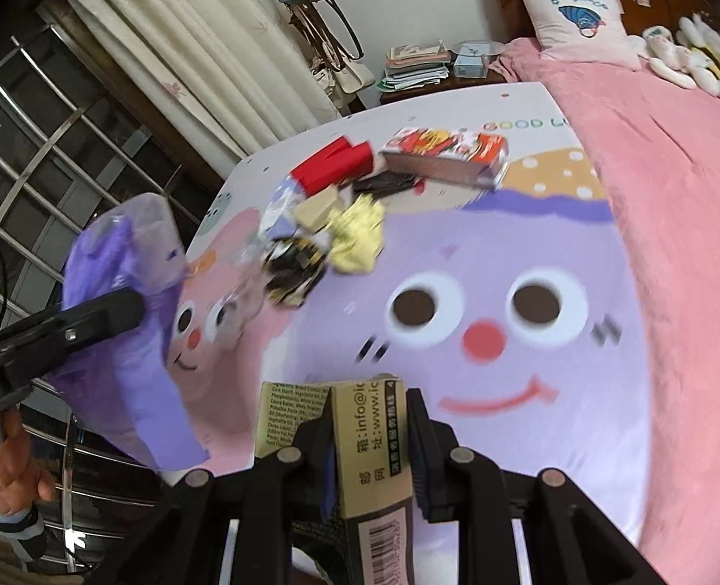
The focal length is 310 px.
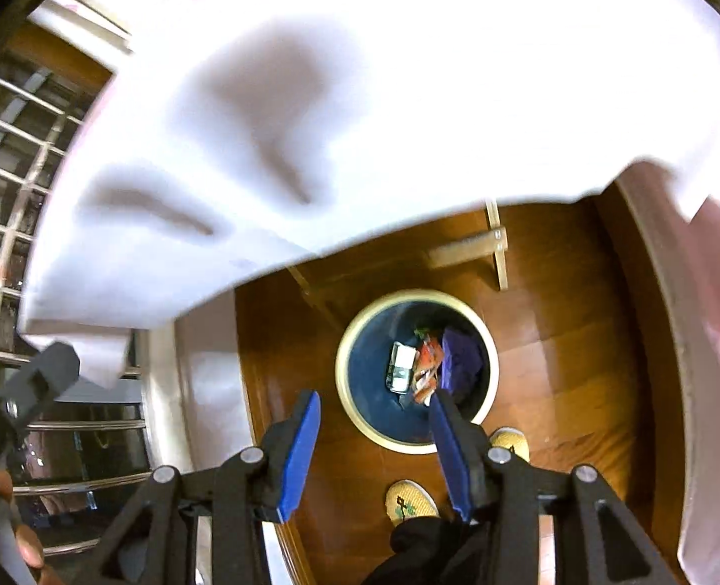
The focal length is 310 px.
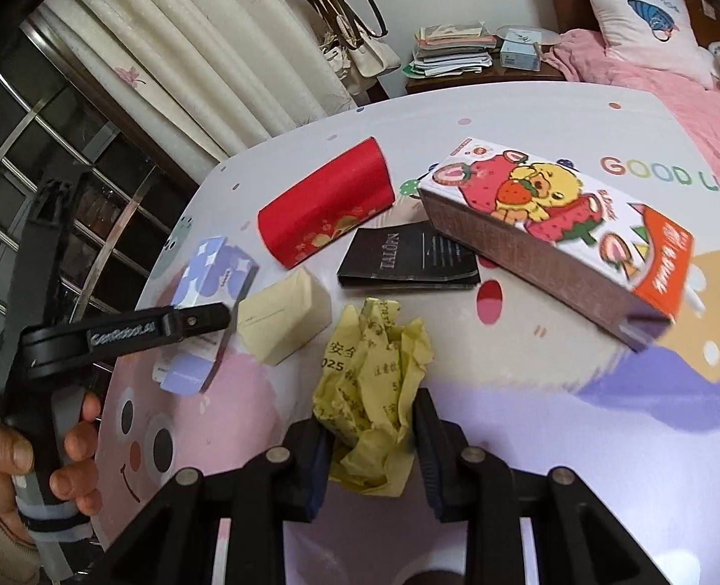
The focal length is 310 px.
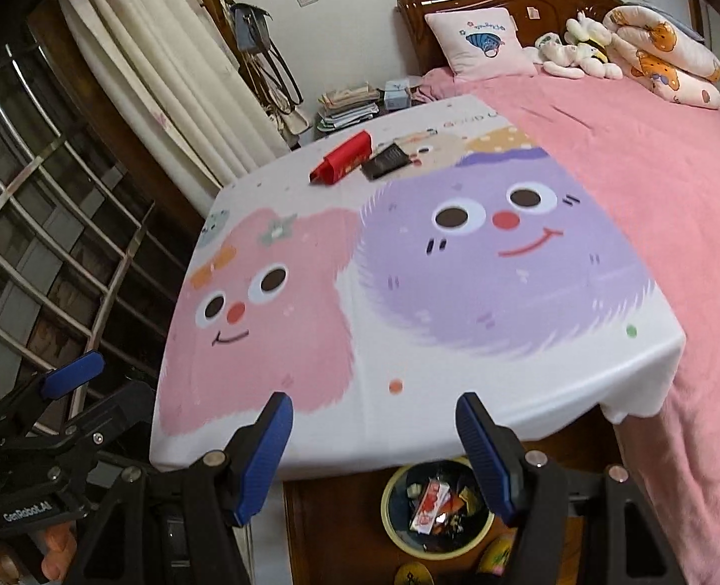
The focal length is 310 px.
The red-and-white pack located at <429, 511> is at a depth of 56 centimeters.
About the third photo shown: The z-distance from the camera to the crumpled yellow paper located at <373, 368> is 10 centimeters.
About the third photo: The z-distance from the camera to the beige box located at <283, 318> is 17 centimeters.
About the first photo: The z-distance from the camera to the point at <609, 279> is 18 centimeters.
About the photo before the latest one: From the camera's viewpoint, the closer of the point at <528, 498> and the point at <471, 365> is the point at <528, 498>.
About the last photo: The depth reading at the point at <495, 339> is 25 centimeters.
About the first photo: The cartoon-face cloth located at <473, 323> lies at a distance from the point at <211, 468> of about 30 centimeters.
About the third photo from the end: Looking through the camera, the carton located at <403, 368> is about 57 centimeters away.
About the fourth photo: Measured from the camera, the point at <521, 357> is 23 centimeters away.
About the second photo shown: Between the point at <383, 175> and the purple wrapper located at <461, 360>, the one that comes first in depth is the point at <383, 175>.
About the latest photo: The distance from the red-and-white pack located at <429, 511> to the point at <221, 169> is 101 centimeters.
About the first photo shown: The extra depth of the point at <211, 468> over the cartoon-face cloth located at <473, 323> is 4 centimeters.
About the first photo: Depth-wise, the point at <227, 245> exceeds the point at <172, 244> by 34 centimeters.
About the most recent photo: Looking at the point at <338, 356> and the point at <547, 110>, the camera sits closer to the point at <338, 356>.
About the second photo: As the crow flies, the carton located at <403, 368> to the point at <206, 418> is 44 centimeters.
